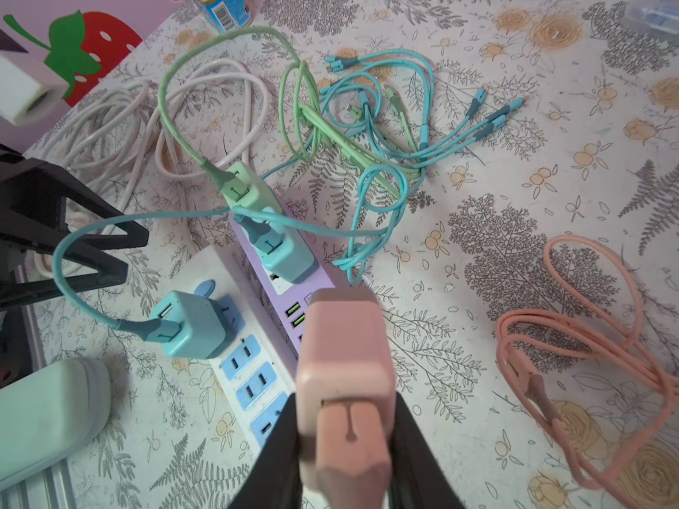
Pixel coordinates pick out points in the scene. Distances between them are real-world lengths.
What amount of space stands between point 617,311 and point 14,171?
41.5cm

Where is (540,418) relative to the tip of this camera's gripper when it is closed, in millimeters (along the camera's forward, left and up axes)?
(77, -121, -44)

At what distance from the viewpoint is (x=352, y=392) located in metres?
0.071

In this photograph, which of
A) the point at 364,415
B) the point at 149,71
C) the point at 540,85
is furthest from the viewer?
the point at 149,71

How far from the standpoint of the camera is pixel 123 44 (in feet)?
1.650

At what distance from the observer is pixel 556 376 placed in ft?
0.617

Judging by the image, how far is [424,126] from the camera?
0.830 feet

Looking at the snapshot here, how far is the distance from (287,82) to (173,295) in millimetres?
264

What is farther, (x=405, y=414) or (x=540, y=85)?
(x=540, y=85)

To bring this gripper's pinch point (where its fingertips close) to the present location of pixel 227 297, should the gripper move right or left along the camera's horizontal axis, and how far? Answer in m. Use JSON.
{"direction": "left", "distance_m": 0.096}

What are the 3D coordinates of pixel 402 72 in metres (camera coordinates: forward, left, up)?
(0.295, -0.067, 0.180)

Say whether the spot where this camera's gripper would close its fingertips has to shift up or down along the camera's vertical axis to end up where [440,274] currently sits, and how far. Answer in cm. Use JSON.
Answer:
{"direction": "up", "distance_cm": 3.4}

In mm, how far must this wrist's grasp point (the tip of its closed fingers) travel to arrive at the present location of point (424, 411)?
137

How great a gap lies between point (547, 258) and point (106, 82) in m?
0.635

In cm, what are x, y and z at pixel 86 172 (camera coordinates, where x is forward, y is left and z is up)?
(37.5, 32.8, 10.0)

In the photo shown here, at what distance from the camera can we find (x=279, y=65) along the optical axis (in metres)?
0.353

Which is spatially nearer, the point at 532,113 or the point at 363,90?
the point at 532,113

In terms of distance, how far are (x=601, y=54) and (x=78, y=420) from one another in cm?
53.5

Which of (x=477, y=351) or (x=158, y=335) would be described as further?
(x=477, y=351)

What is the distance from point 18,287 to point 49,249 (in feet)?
0.109

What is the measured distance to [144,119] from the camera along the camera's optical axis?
0.377m

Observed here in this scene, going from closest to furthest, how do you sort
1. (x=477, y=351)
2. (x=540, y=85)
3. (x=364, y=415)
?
(x=364, y=415) < (x=477, y=351) < (x=540, y=85)

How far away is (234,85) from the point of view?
0.367 meters

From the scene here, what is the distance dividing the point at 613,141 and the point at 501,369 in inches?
7.52

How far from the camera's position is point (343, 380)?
0.070 meters

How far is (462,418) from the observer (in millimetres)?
197

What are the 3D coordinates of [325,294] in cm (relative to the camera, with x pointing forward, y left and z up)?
(10.4, 0.5, -1.3)
